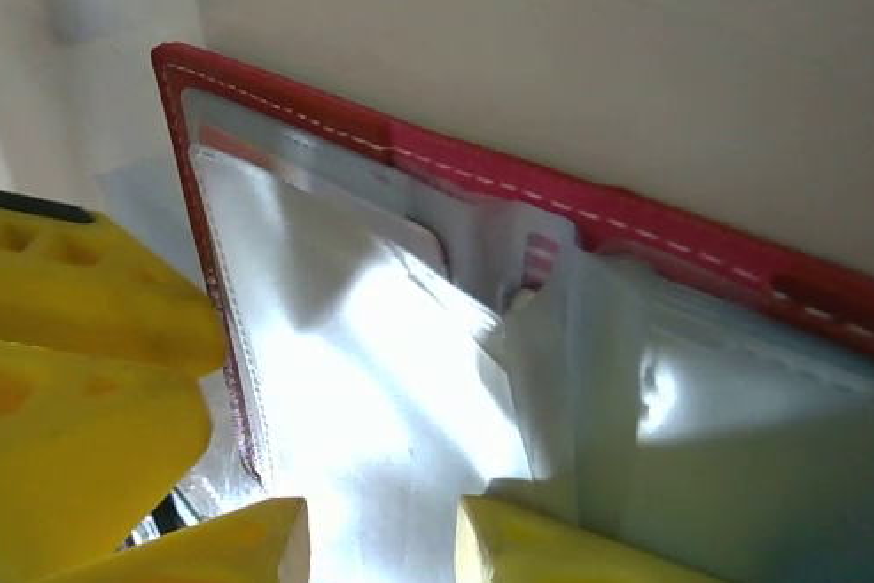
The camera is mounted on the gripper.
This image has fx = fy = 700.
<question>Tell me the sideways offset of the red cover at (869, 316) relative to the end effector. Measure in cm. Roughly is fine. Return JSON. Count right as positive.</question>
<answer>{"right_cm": 3}</answer>
